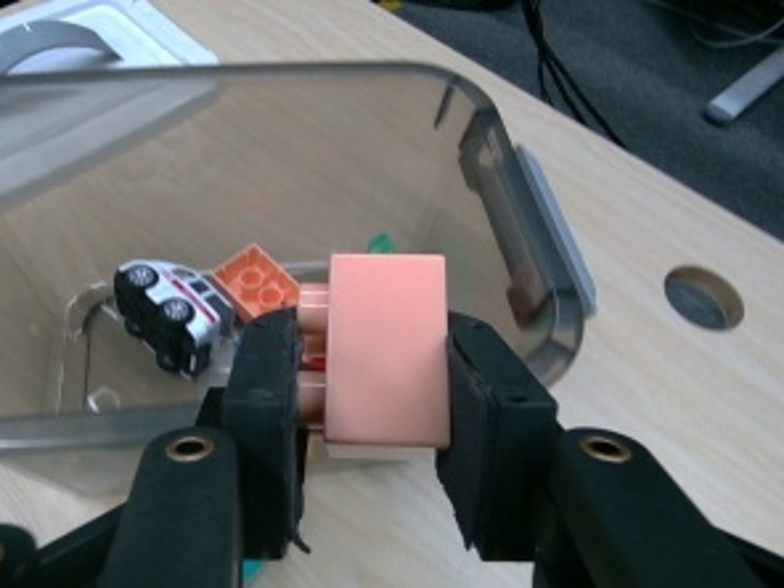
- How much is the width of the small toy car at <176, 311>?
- 6.3 cm.
